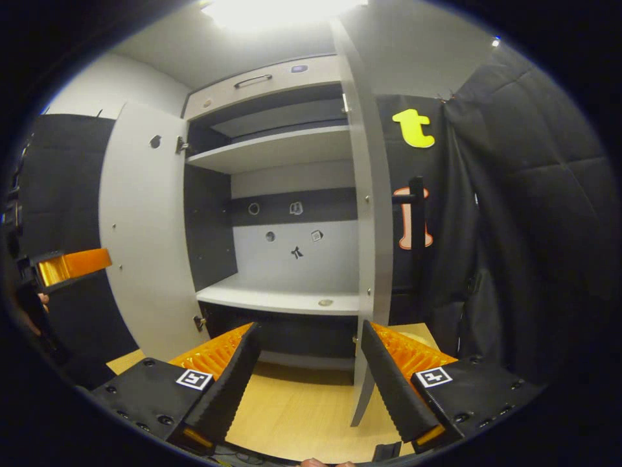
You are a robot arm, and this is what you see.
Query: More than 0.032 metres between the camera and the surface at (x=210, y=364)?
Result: Yep.
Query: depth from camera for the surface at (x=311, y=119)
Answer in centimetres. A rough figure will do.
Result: Looks like 61 centimetres.
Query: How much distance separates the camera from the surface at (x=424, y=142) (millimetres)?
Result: About 861 millimetres.
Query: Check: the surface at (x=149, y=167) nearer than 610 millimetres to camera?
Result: Yep.
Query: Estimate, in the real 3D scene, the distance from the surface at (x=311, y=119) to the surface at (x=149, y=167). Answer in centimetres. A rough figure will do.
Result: Best guess: 53 centimetres.
